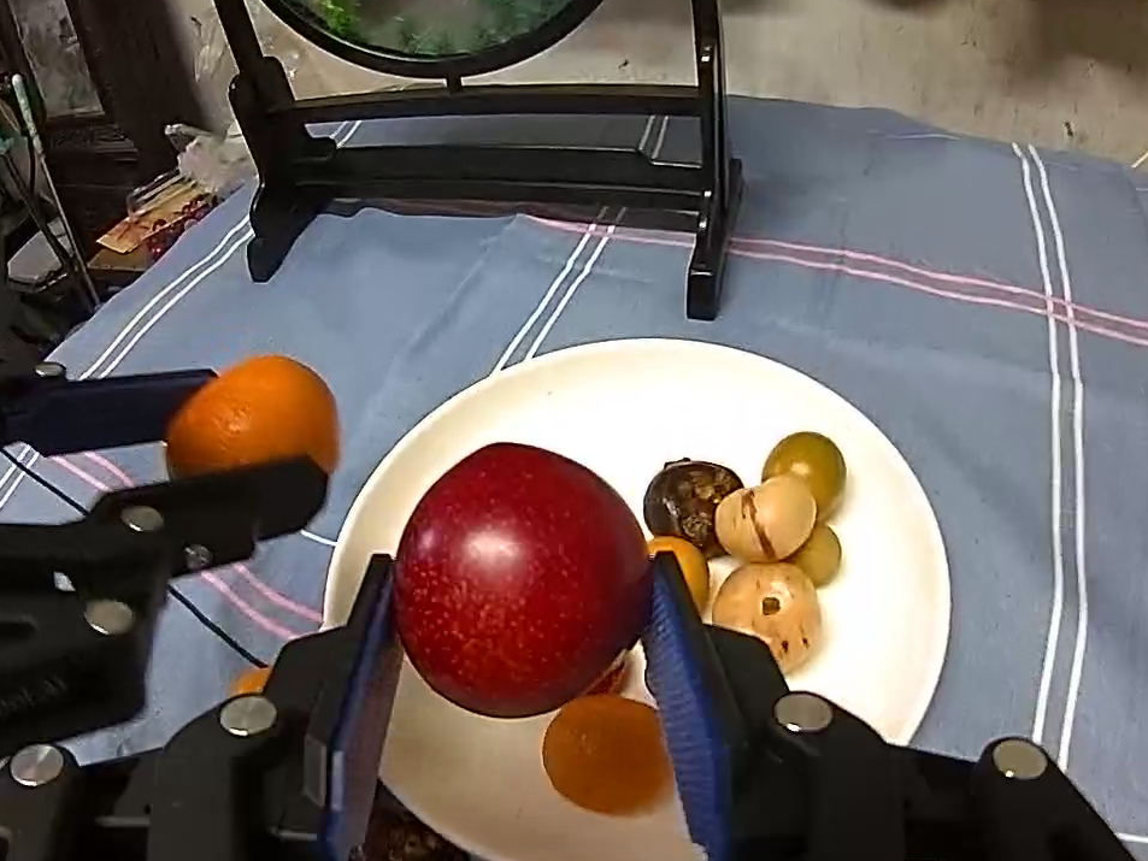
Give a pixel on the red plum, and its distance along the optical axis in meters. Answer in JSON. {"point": [520, 577], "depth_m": 0.099}
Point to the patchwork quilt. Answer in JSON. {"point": null}
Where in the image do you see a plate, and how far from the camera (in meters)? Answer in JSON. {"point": [900, 649], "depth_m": 0.246}
